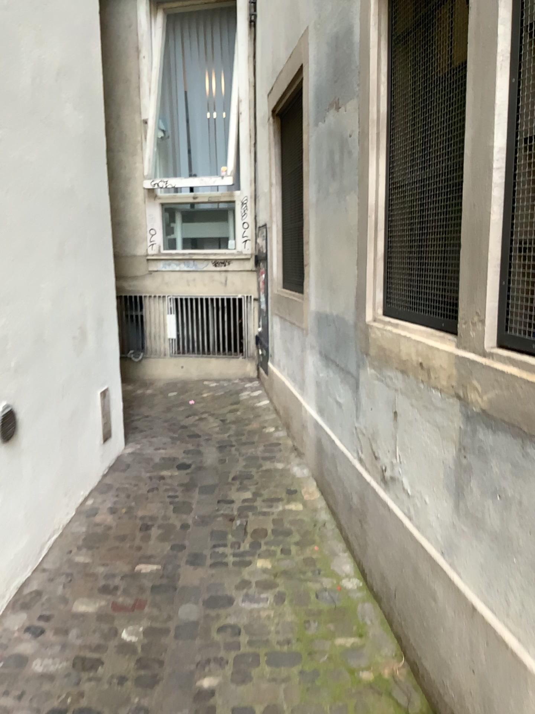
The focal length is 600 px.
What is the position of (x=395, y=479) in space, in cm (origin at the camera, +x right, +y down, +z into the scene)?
(46, 47, 214)

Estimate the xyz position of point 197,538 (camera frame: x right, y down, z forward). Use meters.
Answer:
(-0.32, 0.87, 2.77)

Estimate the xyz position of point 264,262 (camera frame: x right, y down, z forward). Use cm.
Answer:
(-1, -69, 473)

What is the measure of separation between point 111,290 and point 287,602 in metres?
2.29

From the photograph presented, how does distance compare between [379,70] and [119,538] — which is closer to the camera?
[379,70]

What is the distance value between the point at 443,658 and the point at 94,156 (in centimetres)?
303

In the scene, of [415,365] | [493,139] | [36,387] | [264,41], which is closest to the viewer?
[493,139]

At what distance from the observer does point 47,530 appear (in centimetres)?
269

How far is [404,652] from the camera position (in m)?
1.98

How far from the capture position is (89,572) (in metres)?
2.50

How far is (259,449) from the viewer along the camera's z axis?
385 centimetres

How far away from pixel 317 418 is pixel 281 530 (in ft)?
2.10

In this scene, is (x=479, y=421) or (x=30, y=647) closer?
(x=479, y=421)

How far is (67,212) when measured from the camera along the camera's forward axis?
2.94 metres

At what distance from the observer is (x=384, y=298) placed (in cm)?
237

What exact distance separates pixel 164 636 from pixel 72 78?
2.63 meters

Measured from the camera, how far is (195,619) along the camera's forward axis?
222 centimetres

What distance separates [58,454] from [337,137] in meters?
1.95

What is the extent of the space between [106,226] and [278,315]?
4.61 feet

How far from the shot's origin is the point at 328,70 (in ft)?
9.23

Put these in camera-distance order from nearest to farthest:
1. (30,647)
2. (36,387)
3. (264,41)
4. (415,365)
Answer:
(415,365), (30,647), (36,387), (264,41)

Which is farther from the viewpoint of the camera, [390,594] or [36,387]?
[36,387]

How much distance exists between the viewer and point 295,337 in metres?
3.90
